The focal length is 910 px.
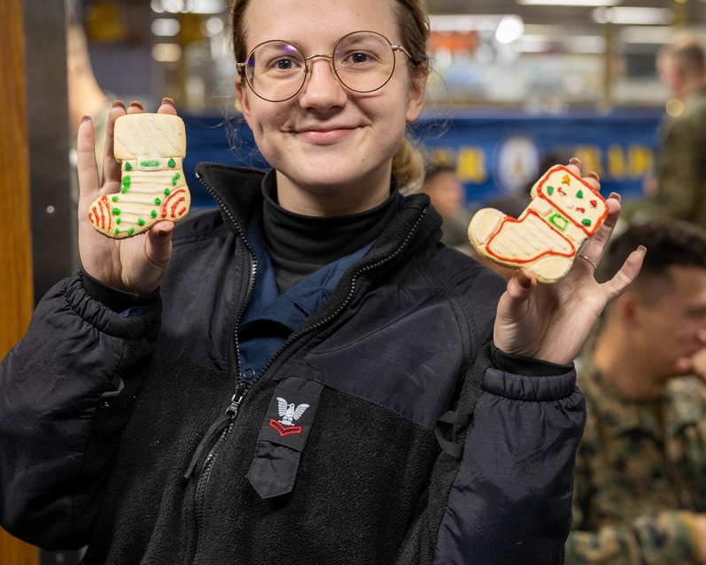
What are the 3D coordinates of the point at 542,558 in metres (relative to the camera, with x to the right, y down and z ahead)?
(0.22, 0.33, 1.09)

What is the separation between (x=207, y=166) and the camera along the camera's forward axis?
1.40 metres

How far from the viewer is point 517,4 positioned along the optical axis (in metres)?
11.6

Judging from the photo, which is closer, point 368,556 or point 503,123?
point 368,556

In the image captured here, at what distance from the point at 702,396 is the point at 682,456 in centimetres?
23

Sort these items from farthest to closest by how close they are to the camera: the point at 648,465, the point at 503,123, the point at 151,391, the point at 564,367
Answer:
the point at 503,123 → the point at 648,465 → the point at 151,391 → the point at 564,367

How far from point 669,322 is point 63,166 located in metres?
1.55

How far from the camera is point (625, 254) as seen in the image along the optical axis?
93.7 inches

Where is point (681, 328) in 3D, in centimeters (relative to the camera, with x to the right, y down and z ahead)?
(83, 12, 234)

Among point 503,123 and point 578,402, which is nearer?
point 578,402

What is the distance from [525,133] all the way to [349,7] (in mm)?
5740

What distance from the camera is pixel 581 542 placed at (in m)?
2.04

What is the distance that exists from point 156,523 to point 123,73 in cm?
835

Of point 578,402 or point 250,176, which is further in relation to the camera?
point 250,176

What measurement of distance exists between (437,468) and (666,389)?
4.68 ft

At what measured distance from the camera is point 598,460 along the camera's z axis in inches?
87.9

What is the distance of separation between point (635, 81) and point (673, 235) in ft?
37.1

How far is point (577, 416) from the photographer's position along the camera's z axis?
3.55ft

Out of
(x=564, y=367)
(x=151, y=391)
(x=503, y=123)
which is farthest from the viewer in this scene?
(x=503, y=123)

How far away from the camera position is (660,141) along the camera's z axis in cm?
635

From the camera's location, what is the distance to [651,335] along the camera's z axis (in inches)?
91.5

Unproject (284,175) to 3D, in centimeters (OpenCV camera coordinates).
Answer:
(-10, -16, 133)

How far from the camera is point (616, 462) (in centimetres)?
225
